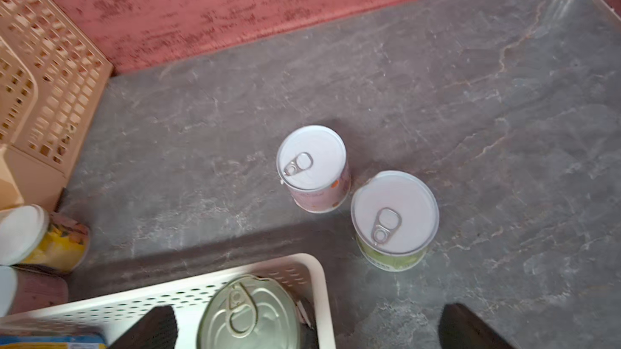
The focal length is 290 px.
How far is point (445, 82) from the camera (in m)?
0.39
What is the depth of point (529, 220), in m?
0.28
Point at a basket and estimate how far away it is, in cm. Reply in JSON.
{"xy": [108, 314], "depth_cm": 28.5}
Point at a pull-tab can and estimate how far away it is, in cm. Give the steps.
Location: (312, 155)
Opposite edges: (306, 126), (320, 212)
Size in the image = √((320 − 306)² + (212 − 126)²) = 87 px
Actual size ≈ 9.3 cm
Depth = focal length × actual size / size in the image = 290 × 9.3 / 87 = 31.0 cm
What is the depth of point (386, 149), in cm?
35.9
